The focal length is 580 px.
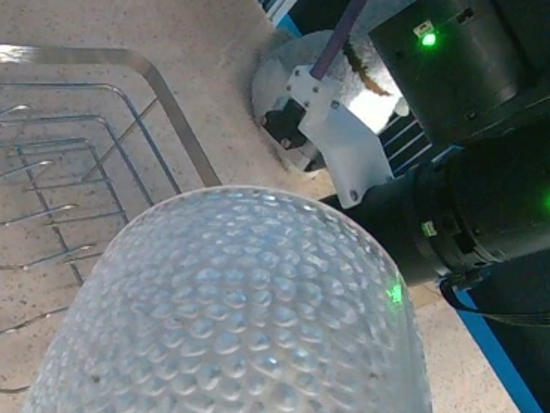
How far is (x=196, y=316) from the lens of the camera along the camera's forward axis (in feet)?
0.247

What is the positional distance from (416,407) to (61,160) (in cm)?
43.9

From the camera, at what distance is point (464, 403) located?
626 mm

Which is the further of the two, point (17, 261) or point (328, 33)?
point (328, 33)

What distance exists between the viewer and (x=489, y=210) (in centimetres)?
26.4

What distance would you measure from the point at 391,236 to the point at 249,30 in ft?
1.782

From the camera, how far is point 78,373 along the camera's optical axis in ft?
0.240

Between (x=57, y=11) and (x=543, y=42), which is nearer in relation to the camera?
(x=543, y=42)

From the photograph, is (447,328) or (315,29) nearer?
(447,328)

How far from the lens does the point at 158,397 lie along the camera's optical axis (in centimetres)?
6.6

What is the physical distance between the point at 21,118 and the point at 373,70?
33.3cm

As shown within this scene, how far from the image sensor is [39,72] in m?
0.506

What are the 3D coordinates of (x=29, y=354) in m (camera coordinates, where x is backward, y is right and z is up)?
(-0.362, -0.163, -0.098)

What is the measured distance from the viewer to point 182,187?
54.0 cm

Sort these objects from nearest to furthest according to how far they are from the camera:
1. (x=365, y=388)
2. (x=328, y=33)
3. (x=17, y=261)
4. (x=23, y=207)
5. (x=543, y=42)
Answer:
1. (x=365, y=388)
2. (x=543, y=42)
3. (x=17, y=261)
4. (x=23, y=207)
5. (x=328, y=33)

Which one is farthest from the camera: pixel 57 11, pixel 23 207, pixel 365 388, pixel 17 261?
pixel 57 11

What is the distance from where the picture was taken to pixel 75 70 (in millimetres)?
536

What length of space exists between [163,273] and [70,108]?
0.464m

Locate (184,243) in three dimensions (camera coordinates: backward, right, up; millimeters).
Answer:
(-88, -14, -6)

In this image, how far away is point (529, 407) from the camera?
2.372 feet

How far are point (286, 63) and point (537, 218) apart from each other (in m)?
0.435

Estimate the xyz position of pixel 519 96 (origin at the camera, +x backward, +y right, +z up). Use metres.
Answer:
(-0.238, 0.092, 0.041)

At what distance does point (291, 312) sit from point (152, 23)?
628 millimetres
